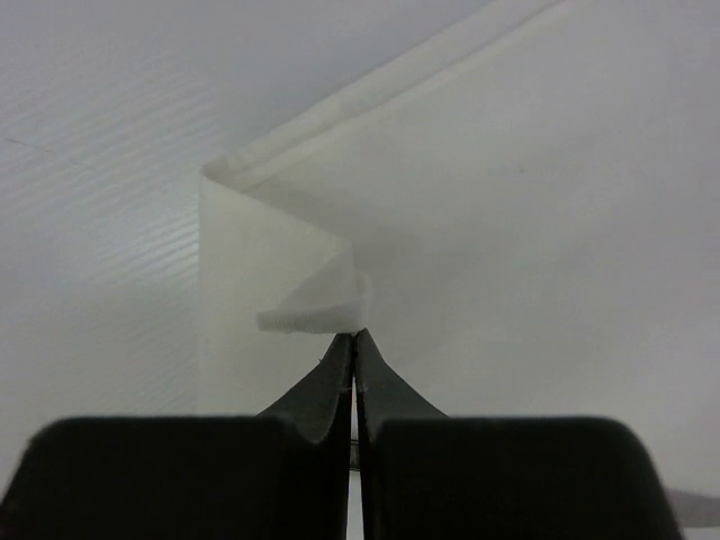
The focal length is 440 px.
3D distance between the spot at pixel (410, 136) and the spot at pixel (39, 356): 20.4 centimetres
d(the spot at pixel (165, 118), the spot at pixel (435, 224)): 14.1 centimetres
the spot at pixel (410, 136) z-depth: 22.3 centimetres
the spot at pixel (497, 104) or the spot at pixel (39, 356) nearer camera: the spot at pixel (39, 356)
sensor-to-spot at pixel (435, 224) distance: 22.1 centimetres
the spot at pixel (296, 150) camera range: 21.6 centimetres
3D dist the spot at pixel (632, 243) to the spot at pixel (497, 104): 10.3 centimetres
